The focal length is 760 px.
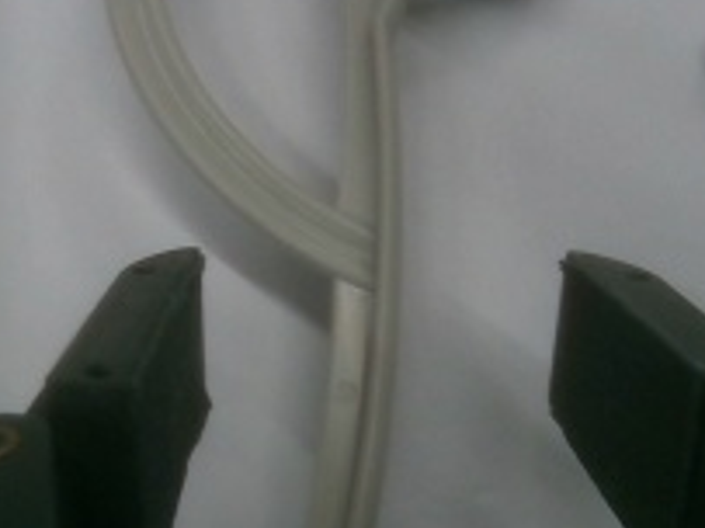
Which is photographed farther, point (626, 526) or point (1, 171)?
point (1, 171)

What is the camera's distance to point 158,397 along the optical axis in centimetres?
7.4

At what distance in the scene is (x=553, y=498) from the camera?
4.62 inches

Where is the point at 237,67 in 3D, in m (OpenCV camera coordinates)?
(-0.022, -0.037, 0.141)

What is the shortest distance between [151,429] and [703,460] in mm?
50

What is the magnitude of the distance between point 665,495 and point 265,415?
0.065 metres

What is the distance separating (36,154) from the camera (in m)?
0.136

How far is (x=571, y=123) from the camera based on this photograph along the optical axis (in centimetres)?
13.7

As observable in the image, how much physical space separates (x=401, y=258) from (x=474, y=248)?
16 millimetres

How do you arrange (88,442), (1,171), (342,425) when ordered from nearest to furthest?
(88,442) → (342,425) → (1,171)

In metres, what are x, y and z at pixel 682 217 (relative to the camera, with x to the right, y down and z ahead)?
(0.056, -0.008, 0.131)

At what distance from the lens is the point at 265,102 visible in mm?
139

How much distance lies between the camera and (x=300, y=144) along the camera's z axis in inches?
5.36

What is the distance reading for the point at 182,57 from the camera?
0.123 meters

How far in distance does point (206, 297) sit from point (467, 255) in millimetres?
45

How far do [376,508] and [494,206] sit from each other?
0.054 meters

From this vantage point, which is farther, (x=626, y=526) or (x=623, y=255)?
(x=623, y=255)

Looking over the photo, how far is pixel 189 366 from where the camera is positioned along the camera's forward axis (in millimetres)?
89

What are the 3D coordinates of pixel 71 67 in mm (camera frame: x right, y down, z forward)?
(-54, -38, 142)

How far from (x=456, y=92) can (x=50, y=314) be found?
82 millimetres

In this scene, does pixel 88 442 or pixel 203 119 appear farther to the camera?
pixel 203 119

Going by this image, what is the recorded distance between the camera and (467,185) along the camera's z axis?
0.133 metres

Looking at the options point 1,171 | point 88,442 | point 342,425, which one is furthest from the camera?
point 1,171
